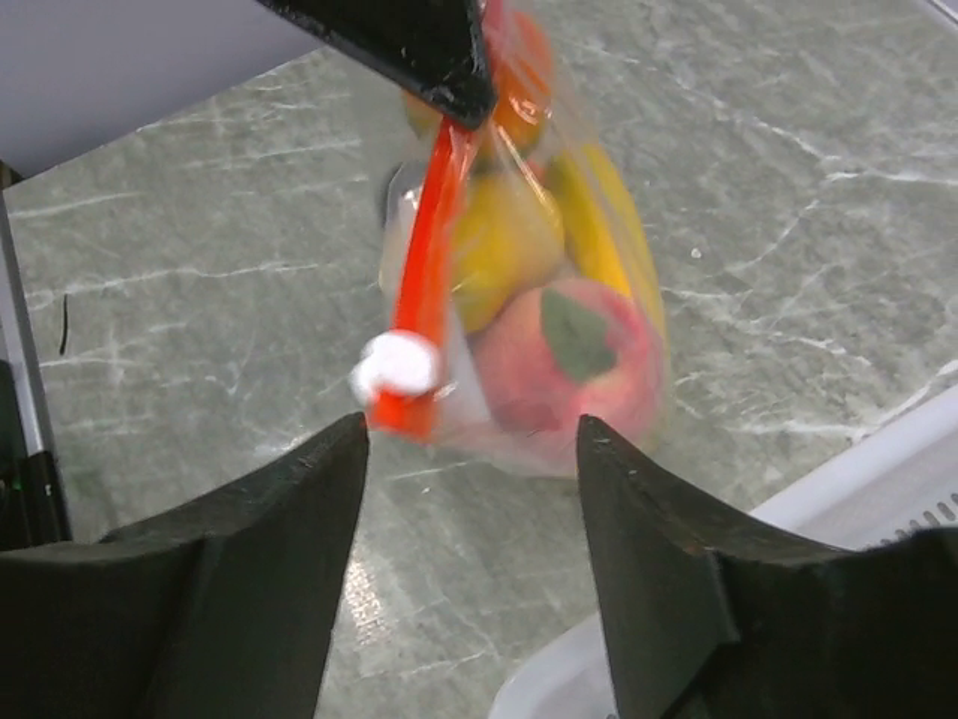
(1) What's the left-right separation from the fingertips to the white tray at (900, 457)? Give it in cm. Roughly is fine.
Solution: 17 to the right
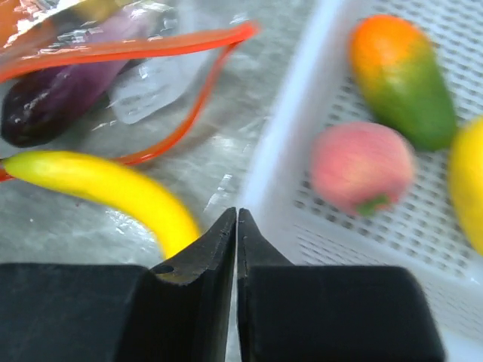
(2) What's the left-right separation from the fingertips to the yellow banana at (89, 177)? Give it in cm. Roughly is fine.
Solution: 11 to the left
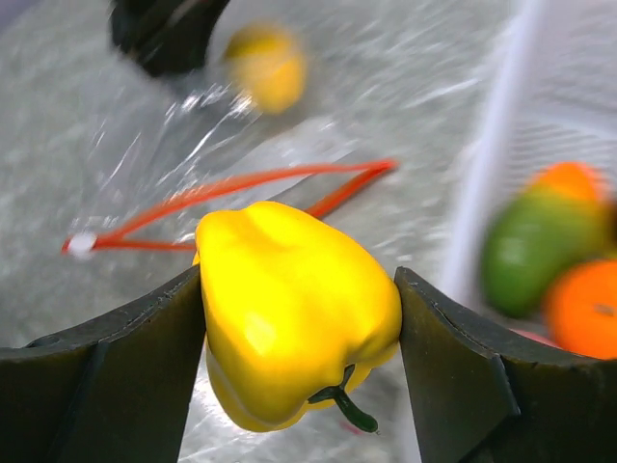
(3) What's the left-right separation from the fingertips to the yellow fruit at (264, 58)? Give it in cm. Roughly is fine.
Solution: 4 to the left
